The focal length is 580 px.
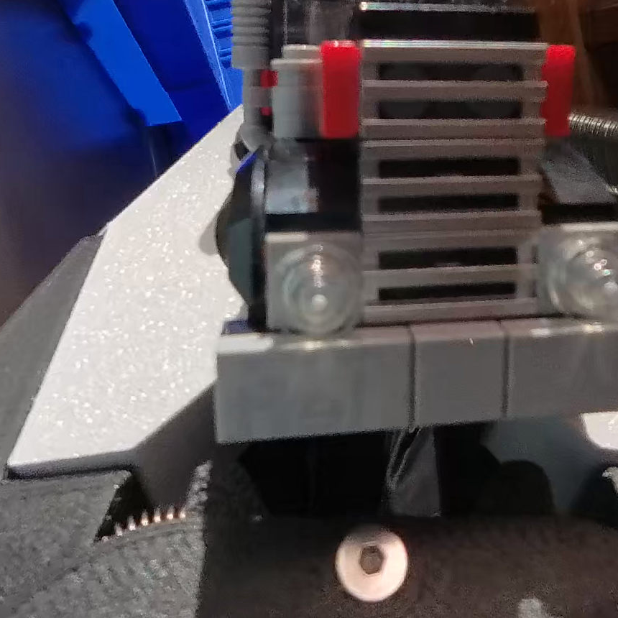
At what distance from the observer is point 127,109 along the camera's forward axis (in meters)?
0.307

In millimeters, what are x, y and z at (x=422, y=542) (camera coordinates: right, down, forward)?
(11, 19, 57)

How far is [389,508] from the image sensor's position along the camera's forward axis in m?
0.099

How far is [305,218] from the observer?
0.057m

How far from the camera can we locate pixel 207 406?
7.4 cm

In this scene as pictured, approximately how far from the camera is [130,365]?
7.9 centimetres

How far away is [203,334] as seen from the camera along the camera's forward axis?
81 mm

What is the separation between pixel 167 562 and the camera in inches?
2.31

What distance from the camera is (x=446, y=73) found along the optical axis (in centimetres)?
5.5

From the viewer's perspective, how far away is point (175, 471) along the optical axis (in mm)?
73
